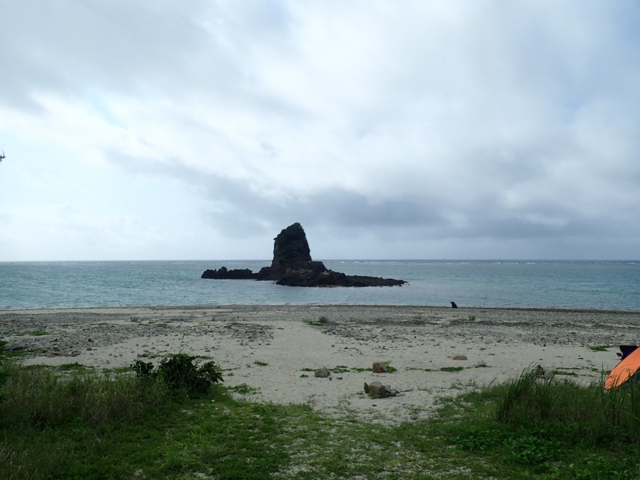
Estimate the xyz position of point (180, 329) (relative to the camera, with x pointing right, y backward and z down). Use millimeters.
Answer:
(-8931, -26516, 5708)

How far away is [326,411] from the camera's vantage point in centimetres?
1040

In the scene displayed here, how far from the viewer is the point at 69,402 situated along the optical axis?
9008mm

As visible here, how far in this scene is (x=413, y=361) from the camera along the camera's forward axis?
56.9ft

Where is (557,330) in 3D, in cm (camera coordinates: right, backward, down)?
(1618, -2817, 614)

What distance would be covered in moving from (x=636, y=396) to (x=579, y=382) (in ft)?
16.8

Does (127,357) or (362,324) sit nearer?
(127,357)

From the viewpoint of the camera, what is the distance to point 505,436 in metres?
7.94

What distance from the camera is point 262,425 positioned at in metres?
8.88

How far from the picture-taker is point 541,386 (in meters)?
9.20

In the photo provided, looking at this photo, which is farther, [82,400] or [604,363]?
[604,363]

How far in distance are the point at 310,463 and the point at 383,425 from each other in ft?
9.13

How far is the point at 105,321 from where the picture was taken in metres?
31.1

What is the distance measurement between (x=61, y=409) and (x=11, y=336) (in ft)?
59.6

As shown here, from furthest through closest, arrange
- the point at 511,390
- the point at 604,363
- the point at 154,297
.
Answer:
the point at 154,297 → the point at 604,363 → the point at 511,390

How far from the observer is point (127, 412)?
8953 mm

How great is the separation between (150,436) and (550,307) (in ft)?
157

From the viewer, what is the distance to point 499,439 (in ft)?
25.7

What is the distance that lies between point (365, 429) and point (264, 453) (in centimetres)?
247

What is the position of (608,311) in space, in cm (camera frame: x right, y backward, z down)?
(2996, -4306, 742)

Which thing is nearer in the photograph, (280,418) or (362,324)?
(280,418)

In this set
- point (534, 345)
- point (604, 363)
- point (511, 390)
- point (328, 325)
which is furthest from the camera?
point (328, 325)

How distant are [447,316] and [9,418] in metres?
33.6
